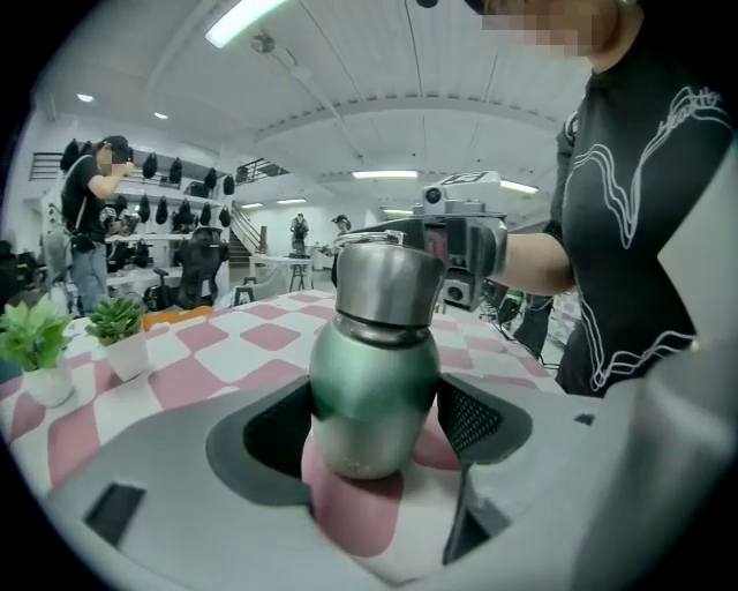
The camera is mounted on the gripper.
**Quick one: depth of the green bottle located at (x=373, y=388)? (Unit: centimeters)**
approximately 7.6 centimeters

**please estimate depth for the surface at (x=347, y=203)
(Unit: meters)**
approximately 4.626 meters

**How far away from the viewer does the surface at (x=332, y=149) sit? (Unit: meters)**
approximately 2.643 meters

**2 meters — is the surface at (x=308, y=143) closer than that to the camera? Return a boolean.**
false

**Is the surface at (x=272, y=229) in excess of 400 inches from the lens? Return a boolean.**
false

